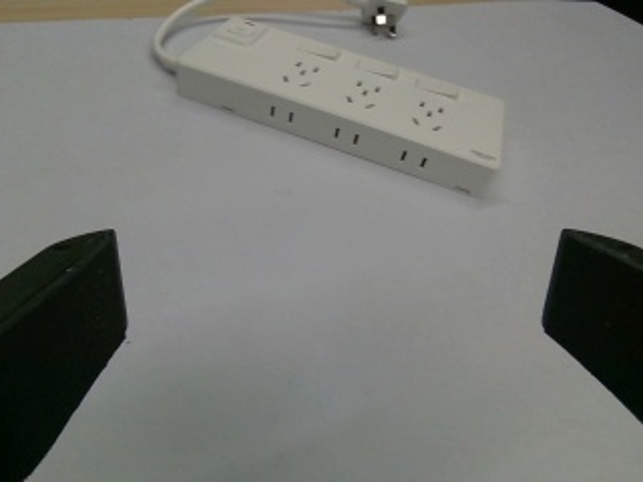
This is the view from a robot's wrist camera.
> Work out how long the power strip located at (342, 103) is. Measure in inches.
Estimated 8.4 in.
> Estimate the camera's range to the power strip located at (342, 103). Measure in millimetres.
Approximately 273 mm.
